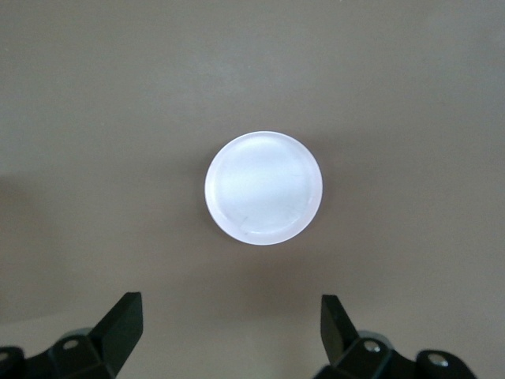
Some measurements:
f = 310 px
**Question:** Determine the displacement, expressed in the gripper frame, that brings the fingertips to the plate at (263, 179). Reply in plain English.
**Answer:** Estimate: 29 millimeters to the right, 39 millimeters up and 338 millimeters forward.

